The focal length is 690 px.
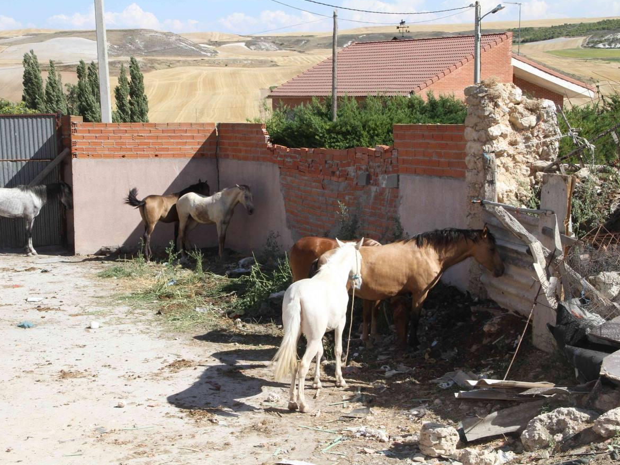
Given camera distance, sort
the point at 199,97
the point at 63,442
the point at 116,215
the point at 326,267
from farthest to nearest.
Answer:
1. the point at 199,97
2. the point at 116,215
3. the point at 326,267
4. the point at 63,442

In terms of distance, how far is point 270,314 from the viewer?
897 centimetres

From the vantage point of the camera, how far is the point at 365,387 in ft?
21.6

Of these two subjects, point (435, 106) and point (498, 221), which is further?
point (435, 106)

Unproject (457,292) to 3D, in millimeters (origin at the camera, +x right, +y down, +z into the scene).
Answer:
(1725, 696, 8075)

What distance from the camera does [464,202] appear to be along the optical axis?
7.75 m

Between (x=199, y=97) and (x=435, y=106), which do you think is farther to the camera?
(x=199, y=97)

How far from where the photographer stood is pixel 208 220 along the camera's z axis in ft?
42.4

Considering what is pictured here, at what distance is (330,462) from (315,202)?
6.23 m

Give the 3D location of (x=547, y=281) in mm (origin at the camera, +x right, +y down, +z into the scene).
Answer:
(2149, 443, 6268)

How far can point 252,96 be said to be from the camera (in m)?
53.0

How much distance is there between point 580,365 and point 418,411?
4.50ft

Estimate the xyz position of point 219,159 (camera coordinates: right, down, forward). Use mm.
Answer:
(-1869, -1522, 14224)

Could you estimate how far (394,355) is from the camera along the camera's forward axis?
738 centimetres

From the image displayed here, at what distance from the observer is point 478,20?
19.1 m

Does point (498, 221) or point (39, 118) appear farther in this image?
point (39, 118)

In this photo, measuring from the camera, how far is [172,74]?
64.8 metres

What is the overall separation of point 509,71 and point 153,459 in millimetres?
24988

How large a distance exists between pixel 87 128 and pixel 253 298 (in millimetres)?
6163

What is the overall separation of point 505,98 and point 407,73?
67.9 feet

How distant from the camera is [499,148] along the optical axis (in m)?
7.24

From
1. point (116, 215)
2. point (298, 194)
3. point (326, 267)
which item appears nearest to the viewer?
point (326, 267)

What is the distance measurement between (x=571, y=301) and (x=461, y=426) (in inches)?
59.9
